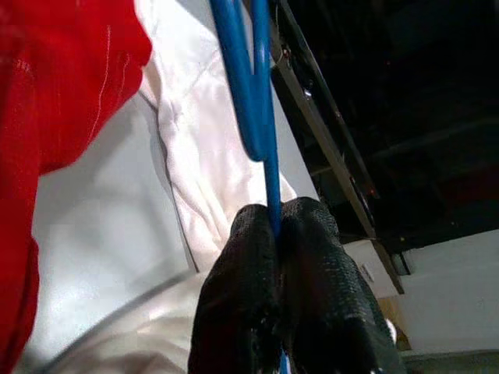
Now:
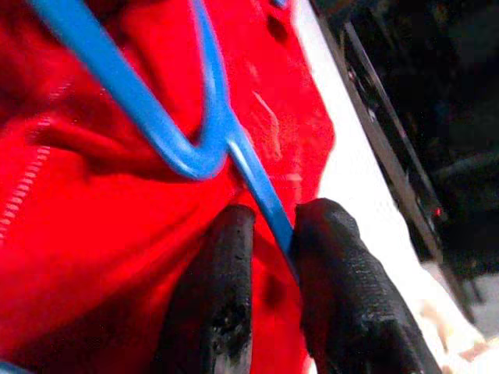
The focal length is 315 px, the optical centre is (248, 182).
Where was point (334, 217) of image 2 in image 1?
on the gripper
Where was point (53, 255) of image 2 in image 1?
out of view
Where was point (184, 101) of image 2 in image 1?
out of view
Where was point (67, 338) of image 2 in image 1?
out of view
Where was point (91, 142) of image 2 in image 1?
out of view
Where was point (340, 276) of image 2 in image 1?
on the gripper
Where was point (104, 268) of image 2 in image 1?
out of view
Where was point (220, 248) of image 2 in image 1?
on the gripper
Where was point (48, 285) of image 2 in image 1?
out of view
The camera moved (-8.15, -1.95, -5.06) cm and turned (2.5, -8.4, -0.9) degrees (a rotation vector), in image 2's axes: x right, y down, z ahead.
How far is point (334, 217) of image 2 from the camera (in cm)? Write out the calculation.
Same point in image 1: it moves with the camera, so can't triangulate
Depth ≈ 8.2 cm
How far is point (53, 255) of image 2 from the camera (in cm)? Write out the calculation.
Same point in image 1: out of view, so can't triangulate
Depth ≈ 7.3 cm
